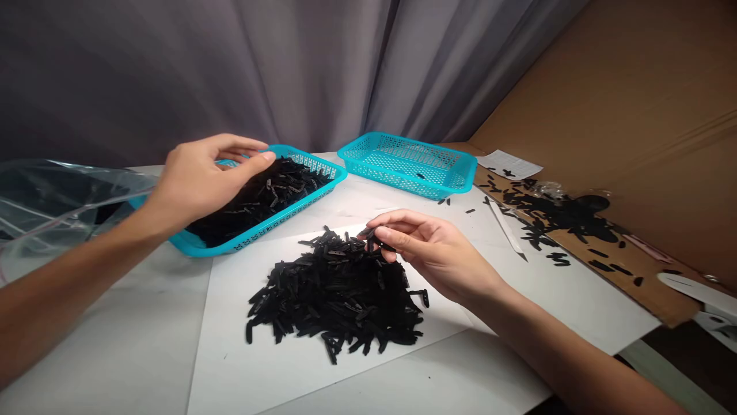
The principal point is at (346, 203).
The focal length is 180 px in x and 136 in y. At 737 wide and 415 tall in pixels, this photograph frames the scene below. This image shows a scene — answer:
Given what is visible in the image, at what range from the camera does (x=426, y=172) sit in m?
0.455

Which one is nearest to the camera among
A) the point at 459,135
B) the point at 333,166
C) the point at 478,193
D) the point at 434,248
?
the point at 434,248

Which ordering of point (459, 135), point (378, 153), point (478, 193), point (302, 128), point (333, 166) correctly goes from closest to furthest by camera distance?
point (333, 166) → point (478, 193) → point (302, 128) → point (378, 153) → point (459, 135)

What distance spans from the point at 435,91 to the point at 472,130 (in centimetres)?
26.4

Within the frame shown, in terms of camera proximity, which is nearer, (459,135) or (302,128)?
(302,128)

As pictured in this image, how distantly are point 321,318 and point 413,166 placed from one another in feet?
1.488

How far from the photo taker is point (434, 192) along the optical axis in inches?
14.64

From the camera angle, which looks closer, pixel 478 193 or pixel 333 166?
pixel 333 166

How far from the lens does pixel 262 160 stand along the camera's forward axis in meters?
0.185

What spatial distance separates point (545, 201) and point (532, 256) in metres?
0.194

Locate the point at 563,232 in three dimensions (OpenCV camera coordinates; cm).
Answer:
(40.1, 7.1, 33.2)

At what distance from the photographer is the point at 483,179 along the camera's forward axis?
0.442m

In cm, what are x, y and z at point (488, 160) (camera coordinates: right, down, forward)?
(40.9, -16.8, 52.0)

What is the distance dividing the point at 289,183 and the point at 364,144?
0.894 ft

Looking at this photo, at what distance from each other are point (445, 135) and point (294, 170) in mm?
506

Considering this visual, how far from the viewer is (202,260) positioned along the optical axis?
0.252 metres

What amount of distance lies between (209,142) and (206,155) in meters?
0.021

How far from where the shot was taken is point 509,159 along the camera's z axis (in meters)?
0.495

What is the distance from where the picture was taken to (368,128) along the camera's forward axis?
0.459 m

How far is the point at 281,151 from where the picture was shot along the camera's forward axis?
399 mm

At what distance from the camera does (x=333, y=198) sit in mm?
365

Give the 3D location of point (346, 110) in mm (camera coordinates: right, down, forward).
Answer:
(0, -271, 391)

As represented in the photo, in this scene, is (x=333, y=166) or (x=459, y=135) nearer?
(x=333, y=166)
